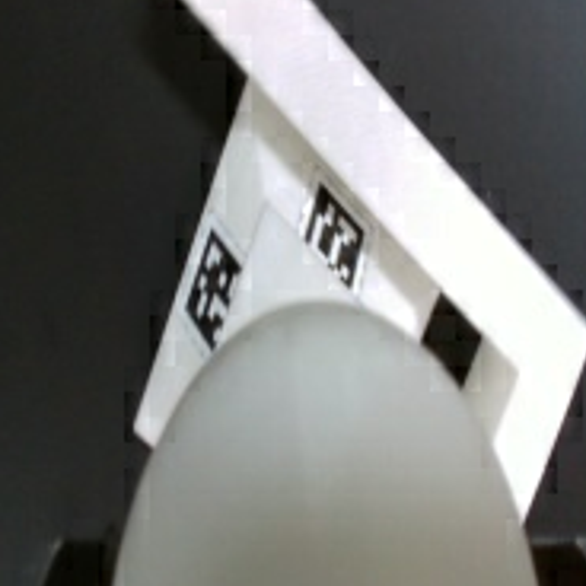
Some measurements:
From where this photo was taken, how far away is the spot at pixel <479, 351>? [cm] Round it. Return JSON.
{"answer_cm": 20}
From where this photo was taken, how far away is the spot at pixel <565, 195>? [cm] Round it. Return JSON.
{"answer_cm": 20}
From where this photo was taken, how far away is the spot at pixel <93, 399>? [cm] Round it. Return JSON.
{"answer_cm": 20}
From where this photo was taken, how far away is the spot at pixel <457, 285>? [cm] Round it. Return JSON.
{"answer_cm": 17}
From where this photo was taken, how far away is the spot at pixel <568, 144>? [cm] Round it. Return JSON.
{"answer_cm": 20}
From where this photo was taken, how far away is the spot at pixel <230, 109>? [cm] Round it. Return JSON.
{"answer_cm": 19}
